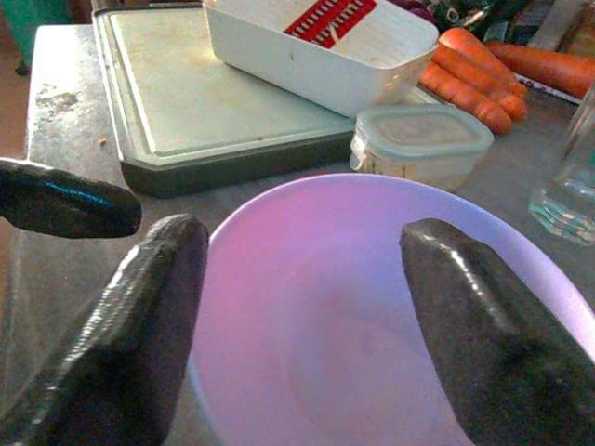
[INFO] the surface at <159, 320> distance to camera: 63 millimetres
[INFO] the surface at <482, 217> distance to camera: 163 millimetres
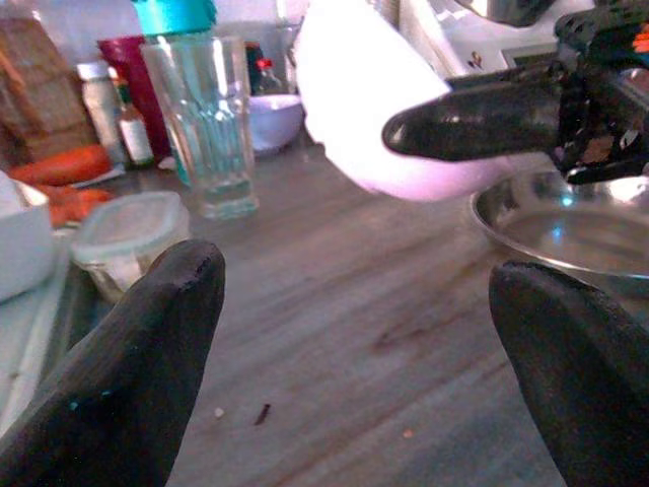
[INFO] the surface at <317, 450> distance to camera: 157 millimetres
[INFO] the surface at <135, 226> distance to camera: 256 millimetres
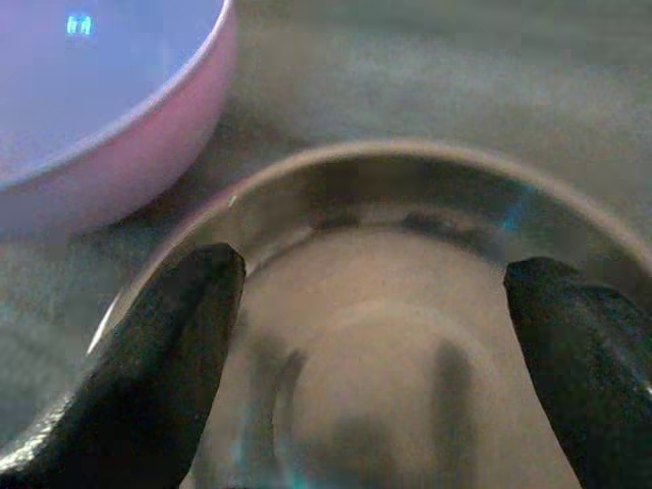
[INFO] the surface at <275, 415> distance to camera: 113 millimetres
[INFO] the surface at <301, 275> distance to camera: 135 millimetres
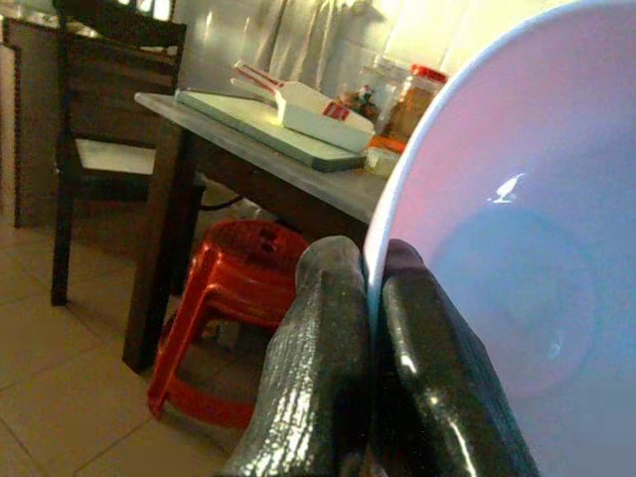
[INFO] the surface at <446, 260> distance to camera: 131 millimetres
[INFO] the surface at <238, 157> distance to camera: 717 millimetres
